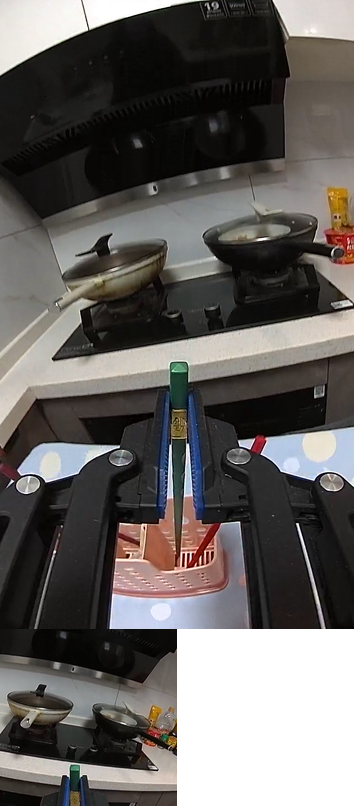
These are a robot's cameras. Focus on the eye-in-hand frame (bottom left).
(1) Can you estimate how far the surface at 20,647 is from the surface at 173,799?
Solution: 113.7 cm.
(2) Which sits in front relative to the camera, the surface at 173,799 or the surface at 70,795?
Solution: The surface at 70,795.
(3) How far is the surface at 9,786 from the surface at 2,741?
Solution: 20.0 cm.
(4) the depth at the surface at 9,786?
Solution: 56.7 cm.
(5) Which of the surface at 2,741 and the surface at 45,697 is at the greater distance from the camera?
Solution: The surface at 45,697.
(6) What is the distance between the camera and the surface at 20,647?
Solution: 86.7 cm.
